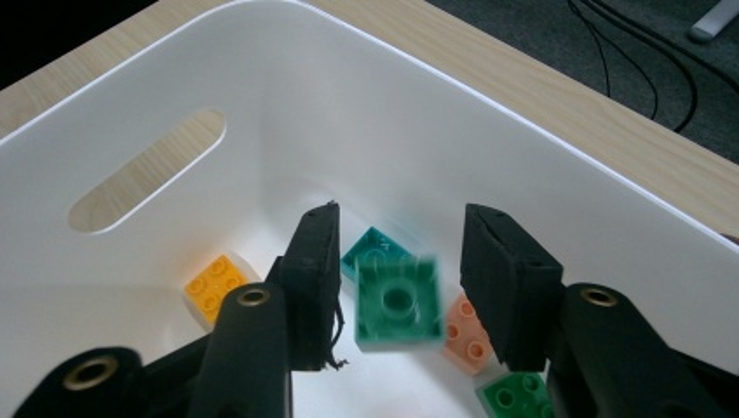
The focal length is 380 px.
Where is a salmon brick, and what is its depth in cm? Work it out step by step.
Location: (466, 333)
Edges: (448, 312), (480, 371)
Size in the image = √((480 - 448)² + (371 - 312)²) = 67 px
Actual size ≈ 3.5 cm
Distance from the camera = focal length × actual size / size in the image = 380 × 3.5 / 67 = 19.9 cm
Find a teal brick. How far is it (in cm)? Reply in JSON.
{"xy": [379, 249], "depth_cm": 23.5}
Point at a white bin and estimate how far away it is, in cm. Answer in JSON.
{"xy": [264, 79], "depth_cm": 19.2}
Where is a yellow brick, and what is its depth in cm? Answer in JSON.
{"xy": [215, 288], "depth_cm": 23.2}
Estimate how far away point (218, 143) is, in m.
0.201
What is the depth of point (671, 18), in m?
1.321
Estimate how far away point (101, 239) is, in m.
0.180
